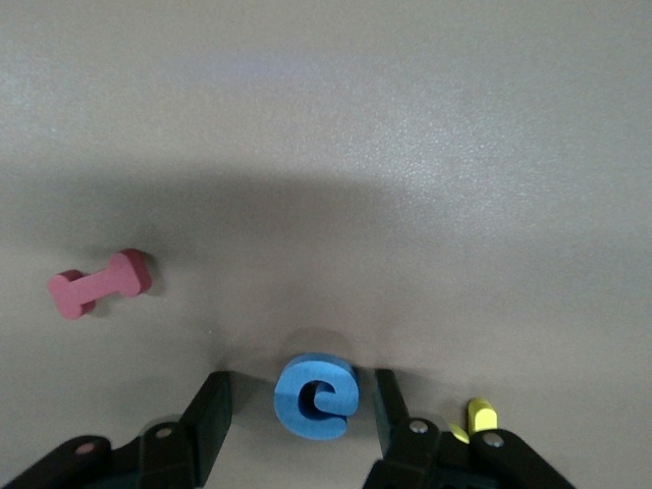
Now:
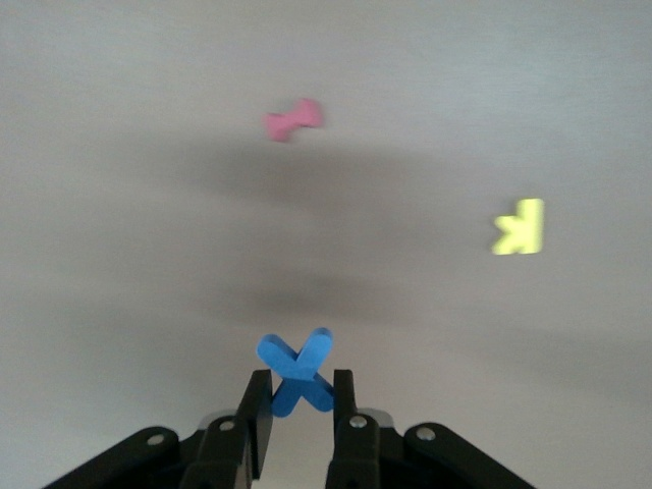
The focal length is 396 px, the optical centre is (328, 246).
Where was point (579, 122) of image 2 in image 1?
[575, 296]
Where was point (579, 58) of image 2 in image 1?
[569, 209]
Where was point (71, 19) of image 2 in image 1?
out of view
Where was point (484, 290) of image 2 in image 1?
out of view
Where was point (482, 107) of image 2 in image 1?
[439, 274]
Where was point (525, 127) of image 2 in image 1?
[501, 303]
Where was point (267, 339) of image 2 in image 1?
moved
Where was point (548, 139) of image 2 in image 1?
[535, 318]
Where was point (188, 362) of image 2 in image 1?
out of view
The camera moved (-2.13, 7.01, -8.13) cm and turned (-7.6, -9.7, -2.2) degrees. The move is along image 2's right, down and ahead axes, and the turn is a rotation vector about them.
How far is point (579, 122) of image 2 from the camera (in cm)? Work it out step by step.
Match in image 1: (575, 296)
Lens distortion: small
With the camera's turn undone = (575, 296) rotated by (7.6, 9.7, 2.2) degrees = (675, 258)
Disparity in y = 258 - 122 = 136 px
Pixels from centre = 258 - 246 = 12 px
Depth = (focal length · move down - pixels from centre · move ahead) / disparity = (396 · 7.01 - 12 · (-8.13)) / 136 = (2775.96 - (-97.56)) / 136 = 2873.52 / 136 = 21.1 cm
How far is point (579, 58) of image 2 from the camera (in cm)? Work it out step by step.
Match in image 1: (569, 209)
Lens distortion: small
With the camera's turn undone = (569, 209) rotated by (7.6, 9.7, 2.2) degrees = (682, 158)
Disparity in x = 682 - 579 = 103 px
Pixels from centre = 682 - 328 = 354 px
Depth = (focal length · move right - pixels from centre · move ahead) / disparity = (396 · (-2.13) - 354 · (-8.13)) / 103 = (-843.48 - (-2878.02)) / 103 = 2034.54 / 103 = 19.8 cm
